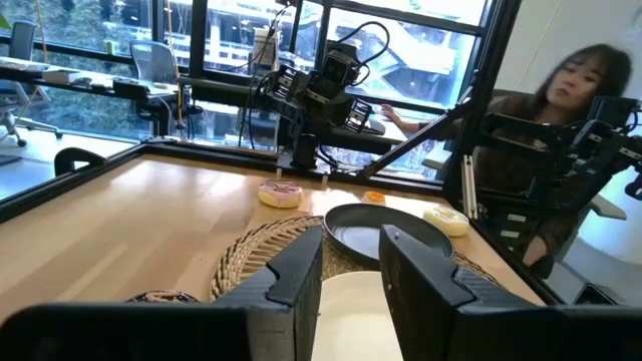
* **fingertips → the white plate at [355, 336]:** 9.5 in
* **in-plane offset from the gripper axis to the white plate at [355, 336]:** right 0.8 in / down 7.5 in
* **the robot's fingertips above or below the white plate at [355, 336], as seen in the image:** above
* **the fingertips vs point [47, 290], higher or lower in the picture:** higher
